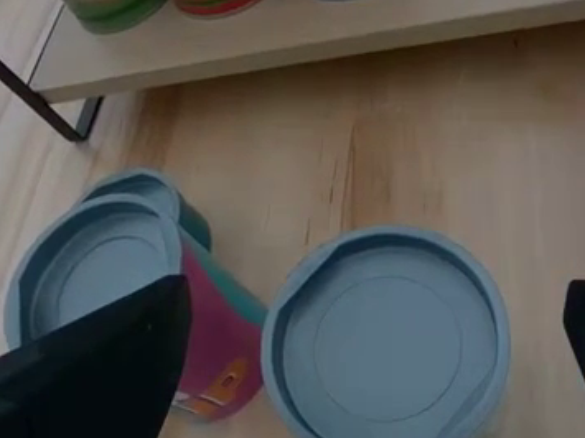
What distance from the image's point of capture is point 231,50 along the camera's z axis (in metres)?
0.27

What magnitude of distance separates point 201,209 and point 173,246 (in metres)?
0.12

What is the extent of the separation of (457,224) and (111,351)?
0.19m

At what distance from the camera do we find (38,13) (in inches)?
17.50

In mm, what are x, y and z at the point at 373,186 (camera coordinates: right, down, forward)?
(40, -16, 257)

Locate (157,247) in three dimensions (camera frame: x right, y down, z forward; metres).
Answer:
(-0.044, 0.009, 0.179)

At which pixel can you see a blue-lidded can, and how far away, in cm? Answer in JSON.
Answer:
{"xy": [384, 346], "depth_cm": 14.1}

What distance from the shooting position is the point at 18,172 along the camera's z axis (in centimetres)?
35.1

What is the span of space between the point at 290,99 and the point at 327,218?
8.4 centimetres

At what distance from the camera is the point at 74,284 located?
189 millimetres

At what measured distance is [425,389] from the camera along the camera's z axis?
0.13 meters

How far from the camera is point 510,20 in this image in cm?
23.0

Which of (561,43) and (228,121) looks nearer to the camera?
(561,43)

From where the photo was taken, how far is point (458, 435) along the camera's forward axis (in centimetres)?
11.9

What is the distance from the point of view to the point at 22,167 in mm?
352

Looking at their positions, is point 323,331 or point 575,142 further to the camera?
point 575,142

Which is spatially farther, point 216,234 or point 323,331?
point 216,234

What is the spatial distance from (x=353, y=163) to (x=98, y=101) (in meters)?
0.19
